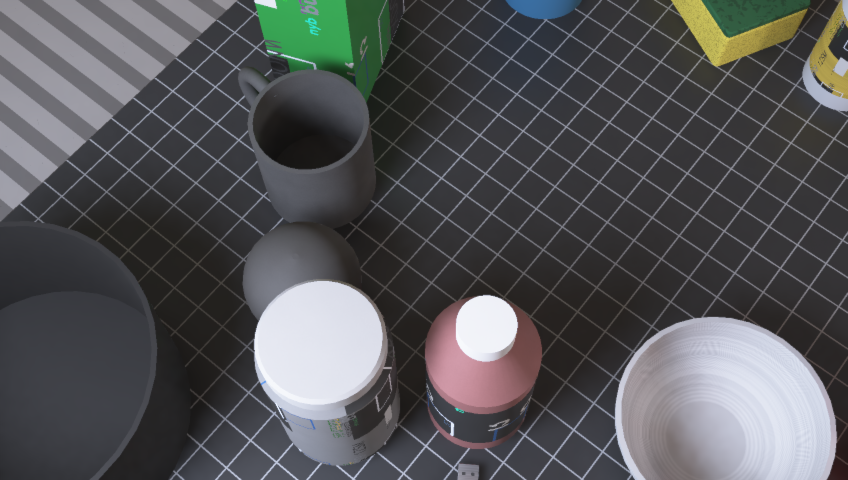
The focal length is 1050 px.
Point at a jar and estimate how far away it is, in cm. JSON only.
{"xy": [329, 370], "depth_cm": 50.7}
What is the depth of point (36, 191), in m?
0.695
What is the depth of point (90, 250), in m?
0.586
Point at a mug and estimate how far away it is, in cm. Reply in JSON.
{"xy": [311, 138], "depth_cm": 70.5}
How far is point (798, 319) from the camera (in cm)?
65.2
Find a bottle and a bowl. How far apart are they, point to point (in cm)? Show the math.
Bottle: at (481, 370), depth ≈ 52.4 cm
Bowl: at (723, 407), depth ≈ 62.5 cm
Offset in the image plane ≈ 15.4 cm
Depth offset = 62.5 - 52.4 = 10.1 cm
Total distance = √(offset in the image plane² + depth offset²) = √(15.4² + 10.1²) = 18.4 cm
